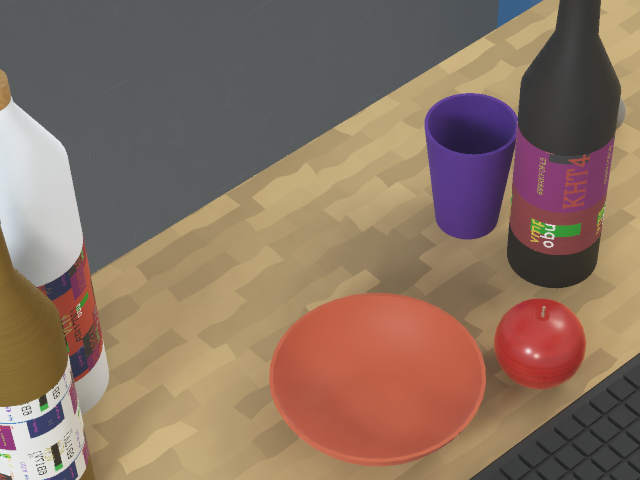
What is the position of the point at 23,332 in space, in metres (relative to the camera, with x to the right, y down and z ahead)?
(-0.192, 0.060, 1.046)

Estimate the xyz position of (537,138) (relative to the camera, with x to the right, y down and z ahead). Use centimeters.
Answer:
(16.5, -7.7, 122.9)

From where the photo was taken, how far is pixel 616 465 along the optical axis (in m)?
1.194

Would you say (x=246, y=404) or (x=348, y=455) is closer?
(x=348, y=455)

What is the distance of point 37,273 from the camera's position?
1.134 meters

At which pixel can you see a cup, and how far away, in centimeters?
(469, 176), 131.2 centimeters

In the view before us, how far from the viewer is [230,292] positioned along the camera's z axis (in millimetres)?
1343

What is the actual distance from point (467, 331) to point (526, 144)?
151 millimetres

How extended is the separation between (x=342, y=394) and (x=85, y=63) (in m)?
1.738

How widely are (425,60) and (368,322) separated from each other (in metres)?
1.634

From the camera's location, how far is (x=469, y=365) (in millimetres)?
1243

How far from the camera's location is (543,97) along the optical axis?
1205 mm

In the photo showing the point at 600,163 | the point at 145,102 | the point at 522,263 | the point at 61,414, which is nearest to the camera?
the point at 61,414

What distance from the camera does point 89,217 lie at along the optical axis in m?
2.617

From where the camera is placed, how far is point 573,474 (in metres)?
1.190

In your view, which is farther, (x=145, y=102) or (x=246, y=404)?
(x=145, y=102)

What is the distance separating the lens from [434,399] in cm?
125.3
